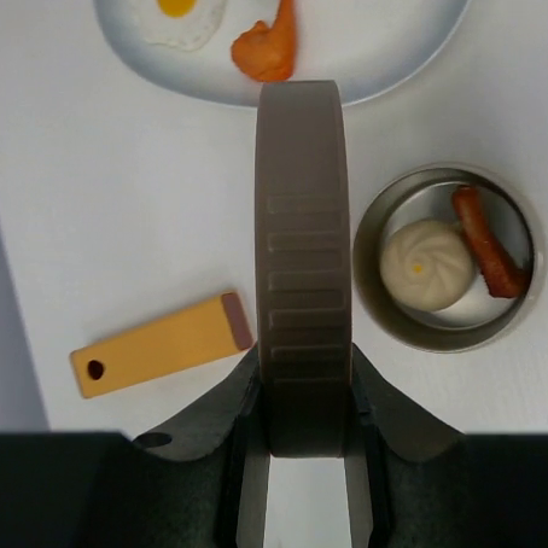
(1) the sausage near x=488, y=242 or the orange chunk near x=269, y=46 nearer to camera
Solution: the sausage
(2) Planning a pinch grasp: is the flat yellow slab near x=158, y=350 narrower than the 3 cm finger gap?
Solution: no
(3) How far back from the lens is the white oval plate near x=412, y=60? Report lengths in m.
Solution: approx. 0.295 m
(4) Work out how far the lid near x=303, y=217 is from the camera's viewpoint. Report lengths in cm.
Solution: approx. 10.4 cm
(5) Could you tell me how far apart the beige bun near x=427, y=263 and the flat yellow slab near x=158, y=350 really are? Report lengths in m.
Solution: approx. 0.252 m
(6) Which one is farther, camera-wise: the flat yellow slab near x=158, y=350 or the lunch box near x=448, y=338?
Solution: the flat yellow slab
